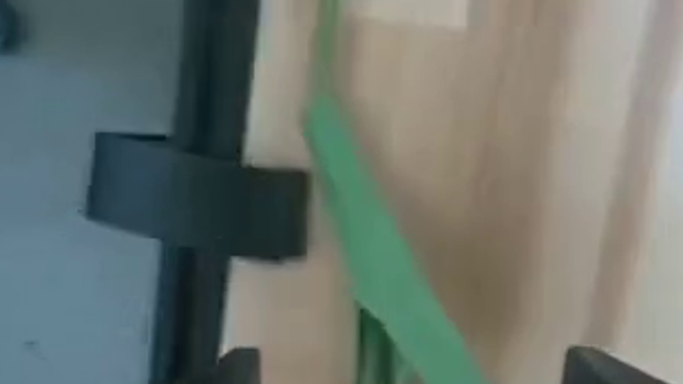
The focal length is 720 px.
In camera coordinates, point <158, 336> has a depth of 20.6 cm.
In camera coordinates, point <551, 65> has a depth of 18.3 cm.
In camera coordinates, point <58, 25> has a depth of 20.4 cm.
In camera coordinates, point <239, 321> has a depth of 20.1 cm.
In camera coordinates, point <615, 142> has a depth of 18.1 cm.
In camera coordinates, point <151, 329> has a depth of 20.6 cm.
